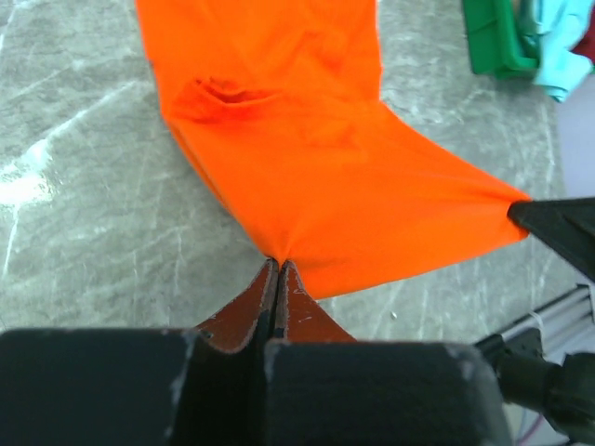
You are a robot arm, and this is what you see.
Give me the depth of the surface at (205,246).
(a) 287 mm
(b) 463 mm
a
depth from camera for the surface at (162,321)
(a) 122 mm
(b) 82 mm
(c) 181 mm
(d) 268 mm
d
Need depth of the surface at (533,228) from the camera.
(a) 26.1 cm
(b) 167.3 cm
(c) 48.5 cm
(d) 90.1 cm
a
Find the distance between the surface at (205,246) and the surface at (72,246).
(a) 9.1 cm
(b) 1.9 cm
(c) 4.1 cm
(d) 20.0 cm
a
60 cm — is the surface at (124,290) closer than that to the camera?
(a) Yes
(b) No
a
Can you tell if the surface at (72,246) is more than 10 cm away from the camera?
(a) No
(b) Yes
b
